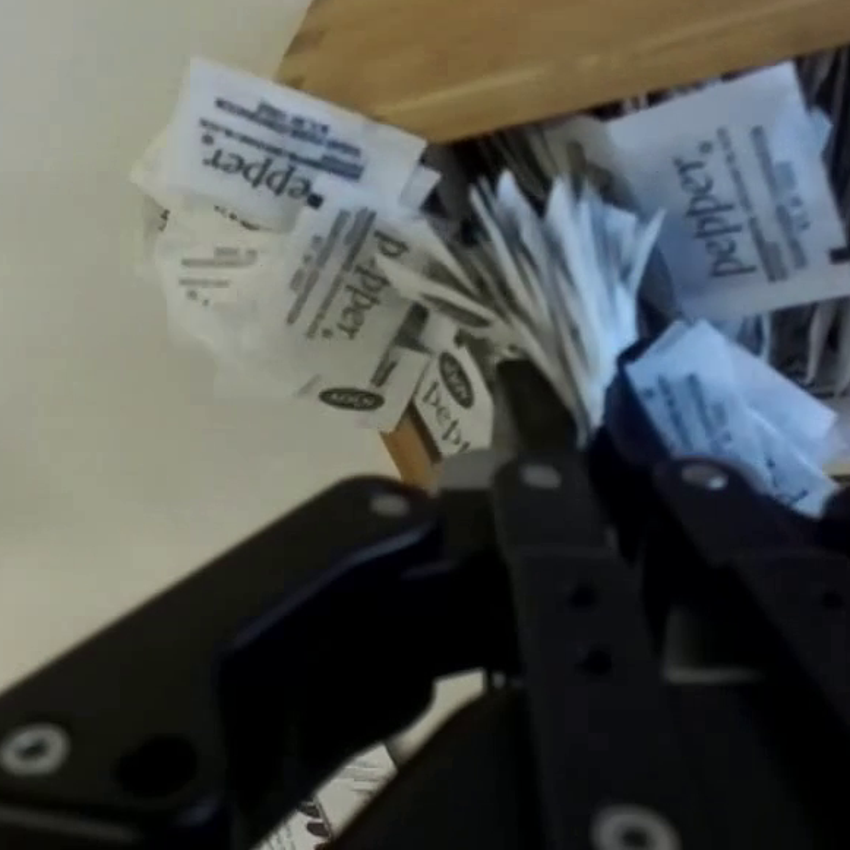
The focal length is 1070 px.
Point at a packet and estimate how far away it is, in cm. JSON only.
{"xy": [714, 160], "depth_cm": 15.6}
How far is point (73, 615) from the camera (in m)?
0.400
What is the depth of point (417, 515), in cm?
11.9
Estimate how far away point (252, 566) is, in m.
0.109
